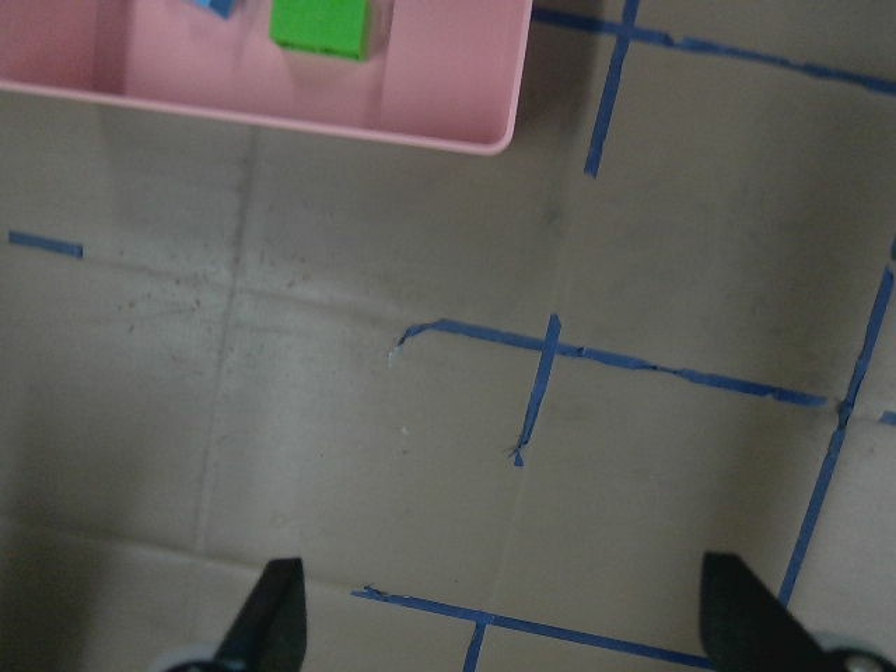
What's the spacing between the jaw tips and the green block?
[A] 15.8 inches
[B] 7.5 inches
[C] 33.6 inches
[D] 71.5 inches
[A] 15.8 inches
